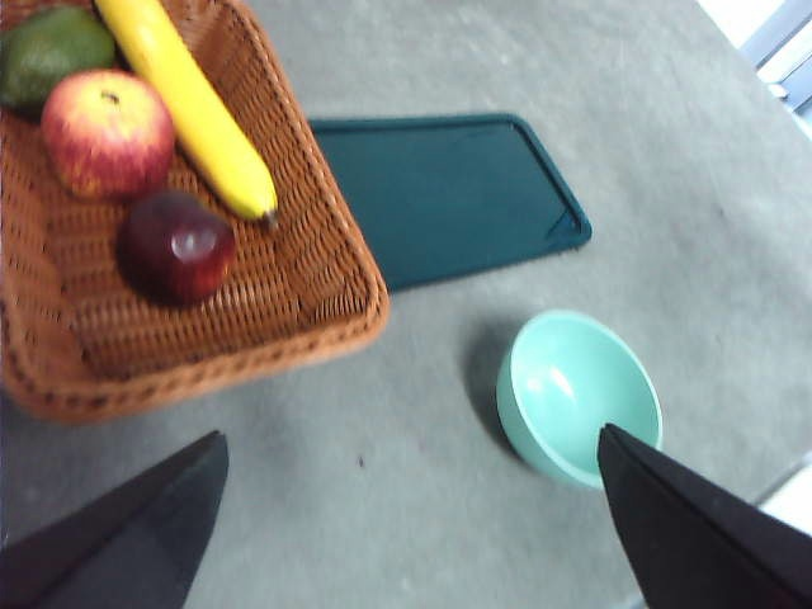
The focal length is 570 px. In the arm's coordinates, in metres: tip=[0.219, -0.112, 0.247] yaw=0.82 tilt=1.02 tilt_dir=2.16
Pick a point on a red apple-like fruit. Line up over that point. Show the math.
Red apple-like fruit: pixel (108, 132)
Going straight down, the gripper lands at: (258, 607)
Offset right in the image ≈ -0.125 m
Offset up in the image ≈ 0.209 m
Image right, in the arm's axes = (cos(yaw), sin(yaw)) = (cos(0.82), sin(0.82)) = (0.682, 0.731)
Image up, in the arm's axes = (-sin(yaw), cos(yaw)) = (-0.731, 0.682)
Move = offset right × image right + offset up × image up = -0.125 × (0.682, 0.731) + 0.209 × (-0.731, 0.682) = (-0.238, 0.051) m
Target = tip + move = (0.219, -0.112) + (-0.238, 0.051) = (-0.019, -0.061) m
Length of the move = √((-0.238)² + 0.051²) = 0.243 m
Lined up before the move (within 0.02 m)? 0.243 ≥ 0.02, so no
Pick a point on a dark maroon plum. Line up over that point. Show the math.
Dark maroon plum: pixel (174, 246)
Going straight down, the gripper lands at: (258, 607)
Offset right in the image ≈ -0.079 m
Offset up in the image ≈ 0.153 m
Image right, in the arm's axes = (cos(yaw), sin(yaw)) = (cos(0.82), sin(0.82)) = (0.682, 0.731)
Image up, in the arm's axes = (-sin(yaw), cos(yaw)) = (-0.731, 0.682)
Move = offset right × image right + offset up × image up = -0.079 × (0.682, 0.731) + 0.153 × (-0.731, 0.682) = (-0.166, 0.047) m
Target = tip + move = (0.219, -0.112) + (-0.166, 0.047) = (0.053, -0.065) m
Length of the move = √((-0.166)² + 0.047²) = 0.173 m
Lined up before the move (within 0.02 m)? 0.173 ≥ 0.02, so no
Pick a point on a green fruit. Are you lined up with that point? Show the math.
Green fruit: pixel (48, 52)
Going straight down, the gripper lands at: (258, 607)
Offset right in the image ≈ -0.174 m
Offset up in the image ≈ 0.266 m
Image right, in the arm's axes = (cos(yaw), sin(yaw)) = (cos(0.82), sin(0.82)) = (0.682, 0.731)
Image up, in the arm's axes = (-sin(yaw), cos(yaw)) = (-0.731, 0.682)
Move = offset right × image right + offset up × image up = -0.174 × (0.682, 0.731) + 0.266 × (-0.731, 0.682) = (-0.313, 0.054) m
Target = tip + move = (0.219, -0.112) + (-0.313, 0.054) = (-0.094, -0.058) m
Length of the move = √((-0.313)² + 0.054²) = 0.318 m
Lined up (within 0.02 m)? 0.318 ≥ 0.02, so no
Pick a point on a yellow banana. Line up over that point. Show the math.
Yellow banana: pixel (190, 103)
Going straight down, the gripper lands at: (258, 607)
Offset right in the image ≈ -0.095 m
Offset up in the image ≈ 0.271 m
Image right, in the arm's axes = (cos(yaw), sin(yaw)) = (cos(0.82), sin(0.82)) = (0.682, 0.731)
Image up, in the arm's axes = (-sin(yaw), cos(yaw)) = (-0.731, 0.682)
Move = offset right × image right + offset up × image up = -0.095 × (0.682, 0.731) + 0.271 × (-0.731, 0.682) = (-0.263, 0.115) m
Target = tip + move = (0.219, -0.112) + (-0.263, 0.115) = (-0.044, 0.003) m
Length of the move = √((-0.263)² + 0.115²) = 0.287 m
Lined up before the move (within 0.02 m)? 0.287 ≥ 0.02, so no
